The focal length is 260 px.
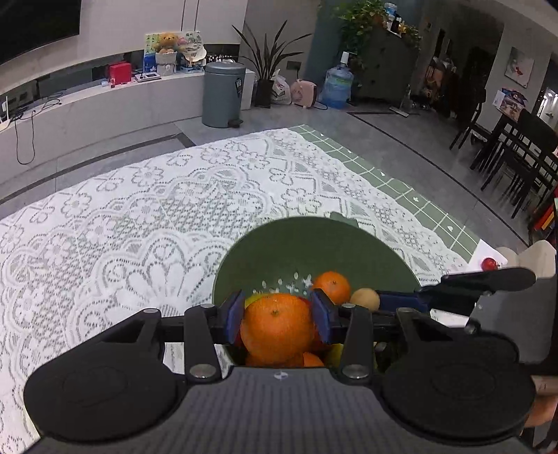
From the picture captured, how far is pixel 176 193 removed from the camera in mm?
382

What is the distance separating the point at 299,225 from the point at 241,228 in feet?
0.360

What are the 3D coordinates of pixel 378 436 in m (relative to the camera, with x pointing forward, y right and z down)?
(0.038, 0.020, 0.041)

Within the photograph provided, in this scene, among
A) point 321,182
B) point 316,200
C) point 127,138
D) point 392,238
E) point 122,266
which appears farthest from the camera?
point 127,138

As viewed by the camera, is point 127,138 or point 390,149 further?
point 390,149

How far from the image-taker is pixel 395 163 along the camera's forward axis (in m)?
1.633

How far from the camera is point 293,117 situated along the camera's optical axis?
186.2 centimetres

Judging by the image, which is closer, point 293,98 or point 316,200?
point 316,200

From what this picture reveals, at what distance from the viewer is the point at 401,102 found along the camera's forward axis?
2996 mm

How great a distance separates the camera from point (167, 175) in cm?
41.2

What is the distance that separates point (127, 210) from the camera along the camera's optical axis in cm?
33.9

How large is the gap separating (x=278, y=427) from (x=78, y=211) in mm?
425

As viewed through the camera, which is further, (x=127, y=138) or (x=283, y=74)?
(x=283, y=74)

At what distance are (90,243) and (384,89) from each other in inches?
128.00

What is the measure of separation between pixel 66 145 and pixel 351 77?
7.776 ft

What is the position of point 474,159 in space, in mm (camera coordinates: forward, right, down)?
(2307, 2241, -847)

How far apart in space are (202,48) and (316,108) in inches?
45.01

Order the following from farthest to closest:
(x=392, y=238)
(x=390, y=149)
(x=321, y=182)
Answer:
(x=390, y=149), (x=321, y=182), (x=392, y=238)

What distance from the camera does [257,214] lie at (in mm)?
376

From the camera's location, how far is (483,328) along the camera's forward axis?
0.106 m

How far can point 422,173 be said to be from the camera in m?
1.648

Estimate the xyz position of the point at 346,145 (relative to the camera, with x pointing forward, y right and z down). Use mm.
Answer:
(1657, 446, -591)

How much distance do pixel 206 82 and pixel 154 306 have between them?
1506mm
